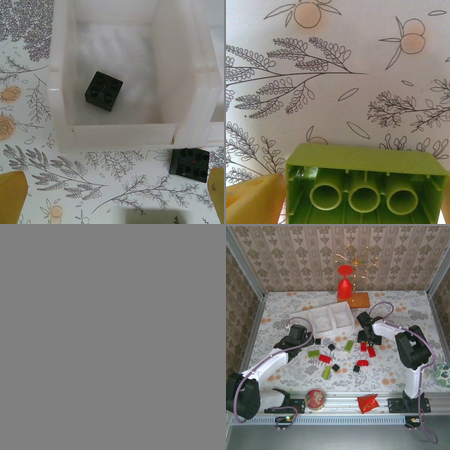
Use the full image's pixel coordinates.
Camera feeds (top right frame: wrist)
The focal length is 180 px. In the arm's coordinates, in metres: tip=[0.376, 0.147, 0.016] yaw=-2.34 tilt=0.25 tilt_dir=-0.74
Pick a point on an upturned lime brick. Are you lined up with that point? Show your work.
Upturned lime brick: at (364, 186)
Where the gripper would land: (360, 181)
Offset right in the image ≈ 0.002 m
Offset up in the image ≈ 0.010 m, ignoring height (the point only appears below the landing spot because of the viewpoint)
Image right, in the arm's axes = (cos(yaw), sin(yaw)) = (cos(-2.34), sin(-2.34)) = (-0.696, -0.718)
Image up, in the arm's axes = (-sin(yaw), cos(yaw)) = (0.718, -0.696)
Move = offset right · image right + offset up · image up = 0.002 · (-0.696, -0.718) + 0.010 · (0.718, -0.696) = (0.006, -0.008) m
Target = tip + move = (0.376, 0.147) + (0.006, -0.008) = (0.382, 0.139) m
Distance to move = √(0.006² + (-0.008)²) = 0.010 m
Lined up (within 0.02 m)? 0.010 < 0.02, so yes
